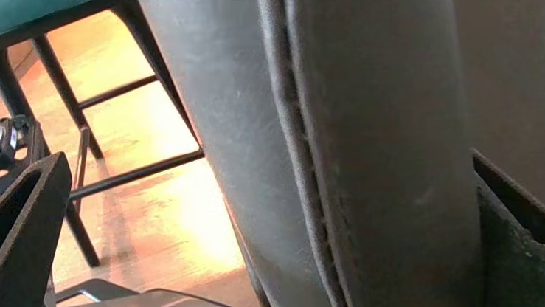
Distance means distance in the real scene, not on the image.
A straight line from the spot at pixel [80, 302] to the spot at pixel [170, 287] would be 26 cm long.
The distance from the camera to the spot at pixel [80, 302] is 67 cm.
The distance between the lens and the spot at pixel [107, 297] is 66 cm.
